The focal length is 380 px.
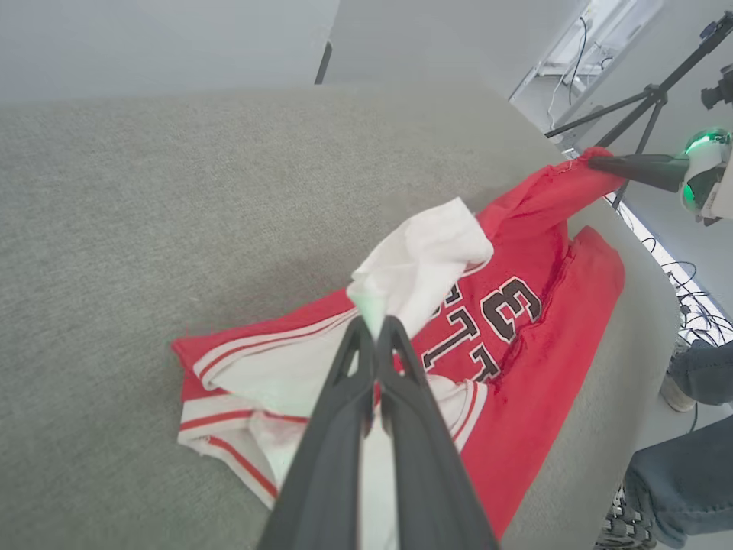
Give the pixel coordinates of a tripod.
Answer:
(648, 100)

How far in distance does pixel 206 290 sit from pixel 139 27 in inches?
16.46

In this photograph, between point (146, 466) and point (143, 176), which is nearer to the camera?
point (146, 466)

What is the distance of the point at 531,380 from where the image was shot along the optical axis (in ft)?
0.890

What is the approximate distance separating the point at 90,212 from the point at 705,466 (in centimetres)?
83.5

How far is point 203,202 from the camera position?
25.4 centimetres

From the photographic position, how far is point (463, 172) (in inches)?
16.11

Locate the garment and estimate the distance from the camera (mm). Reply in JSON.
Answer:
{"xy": [542, 320], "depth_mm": 316}

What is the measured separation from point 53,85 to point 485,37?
1003 millimetres

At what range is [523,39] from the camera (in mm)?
1109

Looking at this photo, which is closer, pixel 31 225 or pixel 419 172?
pixel 31 225

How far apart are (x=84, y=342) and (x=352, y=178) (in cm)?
22.4

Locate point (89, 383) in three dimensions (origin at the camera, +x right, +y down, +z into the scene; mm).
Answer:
(-129, 50, 176)

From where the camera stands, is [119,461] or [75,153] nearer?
[119,461]

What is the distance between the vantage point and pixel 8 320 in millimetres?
176

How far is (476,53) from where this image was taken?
1.030m

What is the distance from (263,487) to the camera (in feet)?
0.581

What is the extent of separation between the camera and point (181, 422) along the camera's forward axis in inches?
6.82

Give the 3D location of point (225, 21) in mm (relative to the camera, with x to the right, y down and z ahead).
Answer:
(-191, -343, 492)
